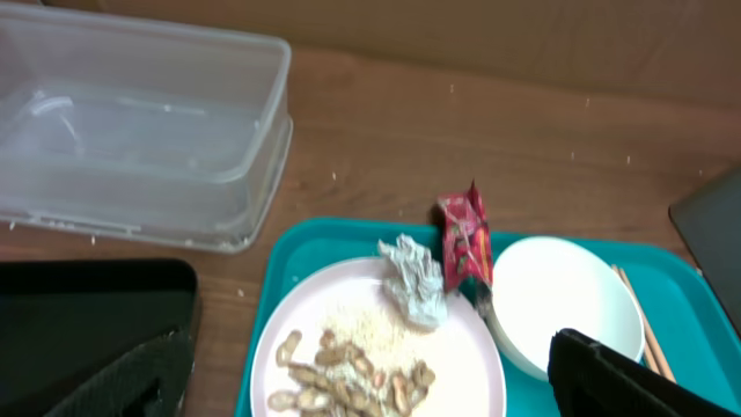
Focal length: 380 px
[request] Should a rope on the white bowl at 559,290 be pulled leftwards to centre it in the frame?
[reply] yes
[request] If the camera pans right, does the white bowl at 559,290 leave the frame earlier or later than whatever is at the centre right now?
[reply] later
